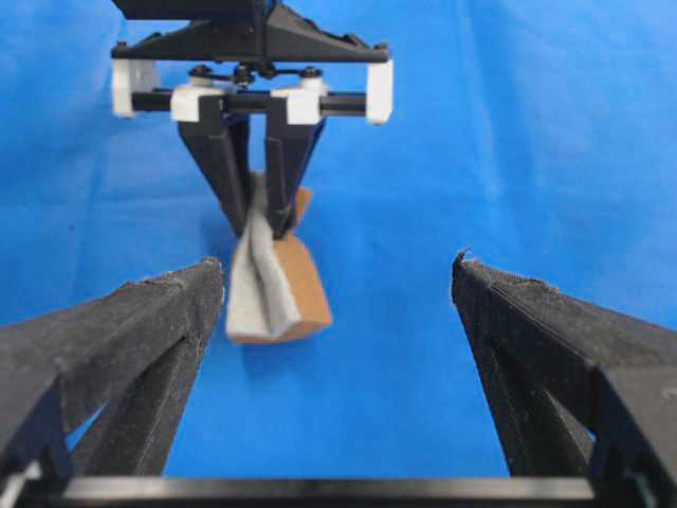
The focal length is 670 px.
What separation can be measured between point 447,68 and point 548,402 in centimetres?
38.6

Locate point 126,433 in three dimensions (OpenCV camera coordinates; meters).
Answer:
(-0.038, 0.035, 0.129)

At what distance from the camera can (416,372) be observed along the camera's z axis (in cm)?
37.1

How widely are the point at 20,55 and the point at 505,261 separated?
0.41 meters

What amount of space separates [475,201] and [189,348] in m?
0.31

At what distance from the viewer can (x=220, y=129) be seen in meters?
0.33

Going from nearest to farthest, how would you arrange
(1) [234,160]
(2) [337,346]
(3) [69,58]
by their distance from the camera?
(1) [234,160] → (2) [337,346] → (3) [69,58]

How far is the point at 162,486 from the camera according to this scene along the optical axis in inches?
3.10

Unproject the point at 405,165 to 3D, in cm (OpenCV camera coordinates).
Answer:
(5.1, -5.5, 44.0)

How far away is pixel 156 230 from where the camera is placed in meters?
0.44

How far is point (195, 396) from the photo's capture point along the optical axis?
378mm

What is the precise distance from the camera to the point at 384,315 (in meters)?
0.39

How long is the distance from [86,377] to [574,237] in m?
0.35

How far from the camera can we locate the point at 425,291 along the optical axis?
15.52 inches

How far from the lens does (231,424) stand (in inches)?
14.51

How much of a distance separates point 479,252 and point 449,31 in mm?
188

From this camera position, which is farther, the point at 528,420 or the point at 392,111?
the point at 392,111

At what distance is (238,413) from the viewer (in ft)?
1.22

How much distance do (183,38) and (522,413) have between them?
247 millimetres

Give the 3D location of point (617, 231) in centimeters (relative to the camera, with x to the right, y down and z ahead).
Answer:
(17.2, -1.1, 39.8)

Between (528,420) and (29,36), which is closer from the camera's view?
(528,420)

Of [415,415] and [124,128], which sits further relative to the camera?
[124,128]

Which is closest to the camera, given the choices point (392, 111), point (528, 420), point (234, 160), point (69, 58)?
point (528, 420)
